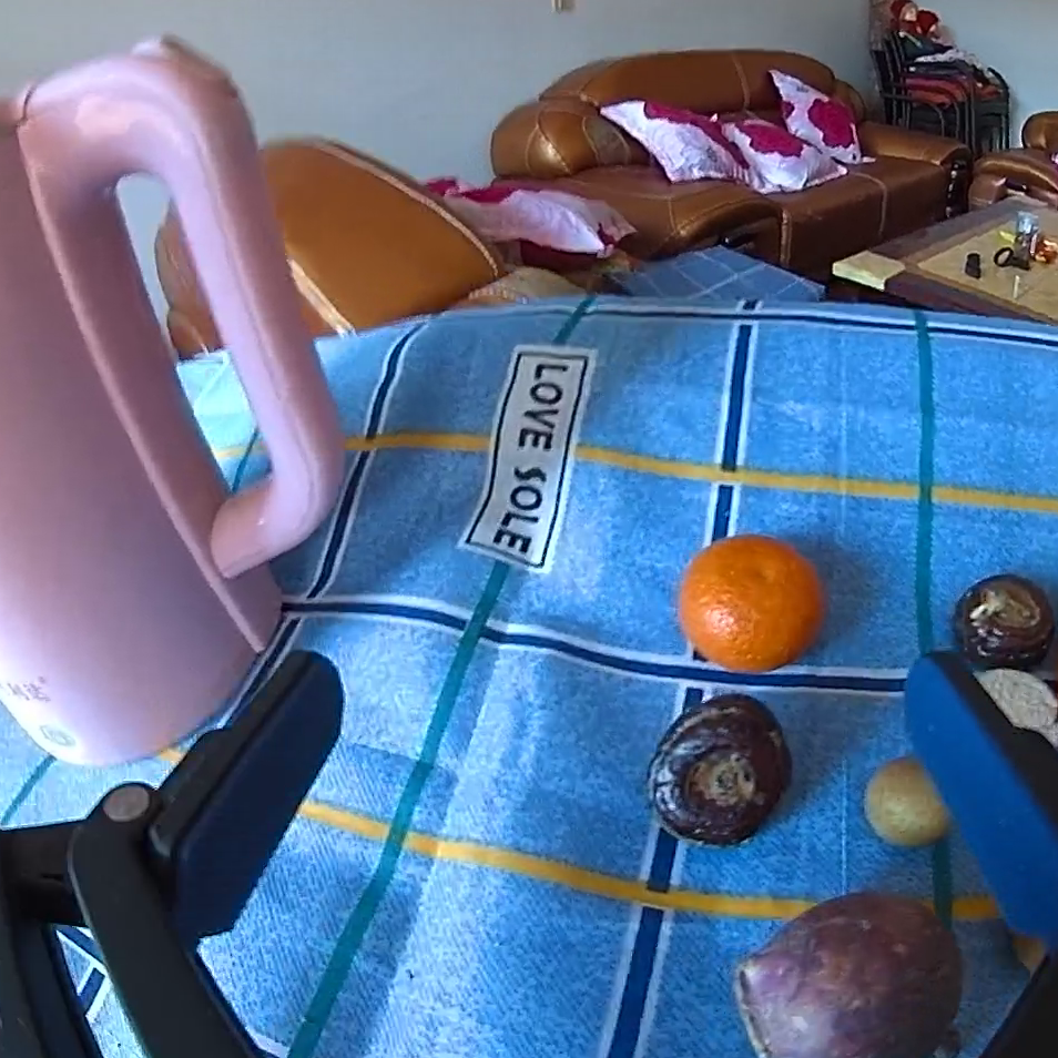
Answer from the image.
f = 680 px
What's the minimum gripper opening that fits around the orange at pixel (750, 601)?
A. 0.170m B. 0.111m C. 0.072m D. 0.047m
D
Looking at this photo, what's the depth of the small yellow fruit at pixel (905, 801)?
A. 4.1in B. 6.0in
B
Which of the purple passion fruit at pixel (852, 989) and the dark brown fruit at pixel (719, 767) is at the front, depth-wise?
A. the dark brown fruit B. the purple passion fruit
B
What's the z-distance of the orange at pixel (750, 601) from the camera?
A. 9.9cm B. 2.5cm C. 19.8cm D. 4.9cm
C
